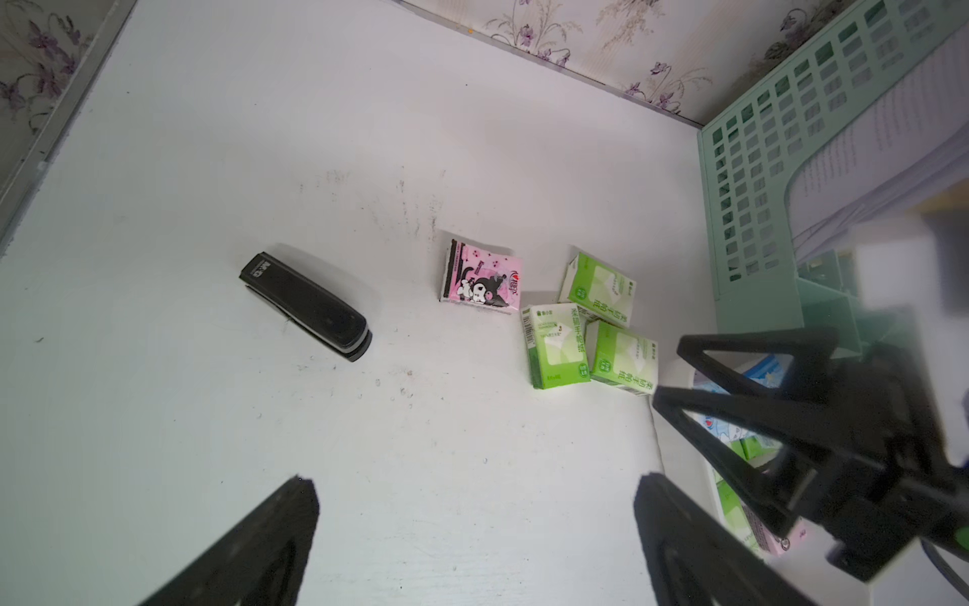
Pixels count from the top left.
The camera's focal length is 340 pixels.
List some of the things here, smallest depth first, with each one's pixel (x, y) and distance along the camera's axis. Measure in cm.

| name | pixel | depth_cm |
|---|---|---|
| black stapler | [322, 314] | 25.4 |
| pink small box | [474, 275] | 31.4 |
| green white small box | [555, 346] | 31.8 |
| green white small box | [620, 357] | 33.6 |
| green white small box | [599, 290] | 35.1 |
| green plastic basket | [751, 153] | 43.5 |

